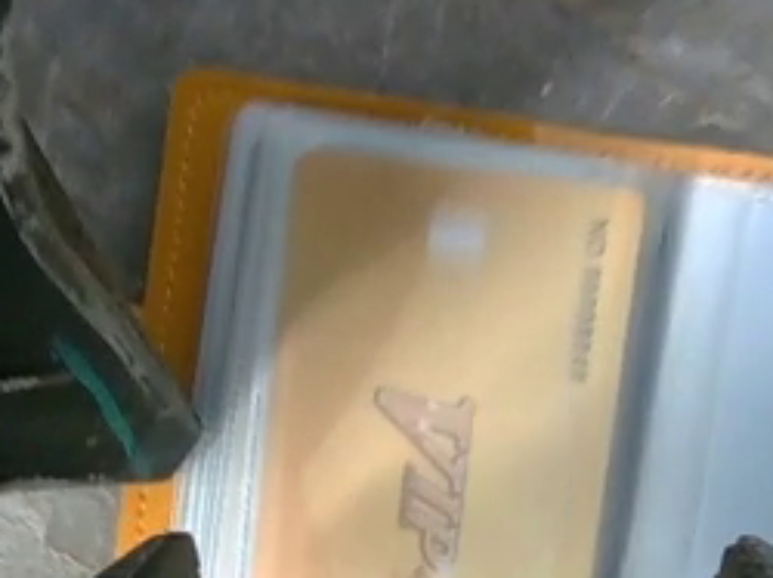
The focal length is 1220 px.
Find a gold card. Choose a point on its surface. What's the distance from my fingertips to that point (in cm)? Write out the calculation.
Where the fingertips would meet: at (450, 564), depth ≈ 14.9 cm
Gold card: at (456, 301), depth ≈ 19.8 cm
Ahead = object depth - fingertip depth = 19.8 - 14.9 = 4.9 cm
Right of the fingertips ≈ 0.0 cm
Down from the fingertips ≈ -3.7 cm
Distance = √(ahead² + right² + down²) = √(4.9² + 0.0² + (-3.7)²) = 6.1 cm
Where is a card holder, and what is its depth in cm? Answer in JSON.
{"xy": [511, 363], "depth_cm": 19.9}
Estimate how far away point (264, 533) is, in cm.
20.4
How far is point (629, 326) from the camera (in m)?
0.197
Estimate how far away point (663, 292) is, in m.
0.197
